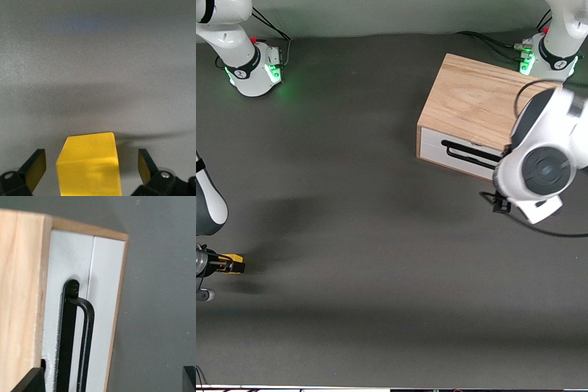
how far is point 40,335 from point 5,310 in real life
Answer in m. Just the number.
0.05

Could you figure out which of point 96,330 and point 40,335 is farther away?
point 96,330

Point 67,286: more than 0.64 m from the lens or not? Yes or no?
no

